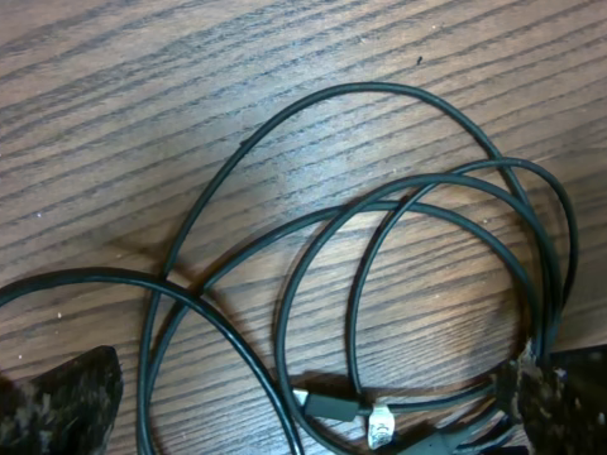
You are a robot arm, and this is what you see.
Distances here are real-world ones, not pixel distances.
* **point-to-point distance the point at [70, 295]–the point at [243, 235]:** 64 millimeters
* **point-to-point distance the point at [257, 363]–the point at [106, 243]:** 71 millimeters
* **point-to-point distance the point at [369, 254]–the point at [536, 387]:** 85 millimeters
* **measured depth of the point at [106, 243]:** 150 millimeters
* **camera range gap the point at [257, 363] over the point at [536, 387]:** 74 millimeters
